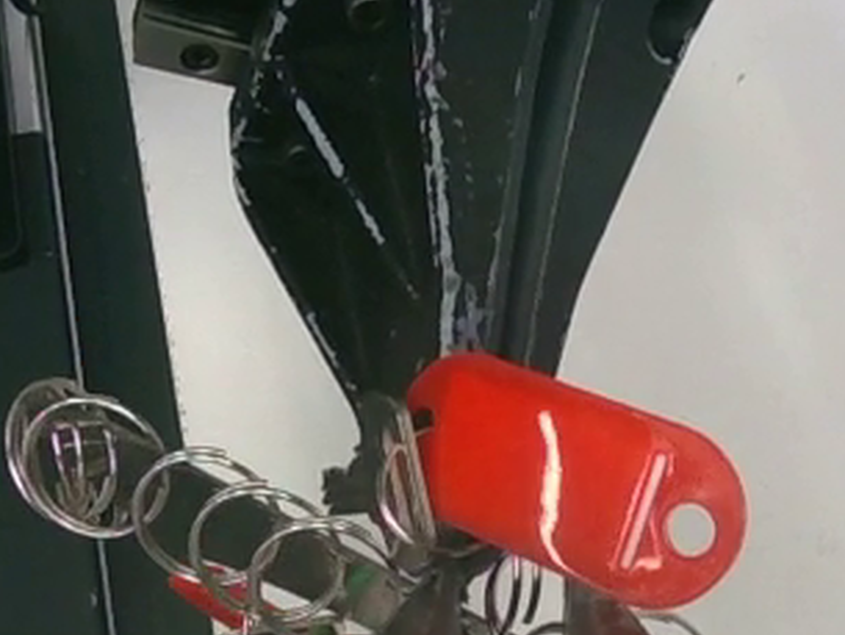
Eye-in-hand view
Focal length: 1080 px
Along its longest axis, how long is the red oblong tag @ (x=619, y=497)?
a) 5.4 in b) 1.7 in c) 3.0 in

b) 1.7 in

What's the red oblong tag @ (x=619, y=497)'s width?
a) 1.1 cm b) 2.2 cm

b) 2.2 cm

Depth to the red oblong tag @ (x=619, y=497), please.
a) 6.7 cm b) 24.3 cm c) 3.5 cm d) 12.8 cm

d) 12.8 cm

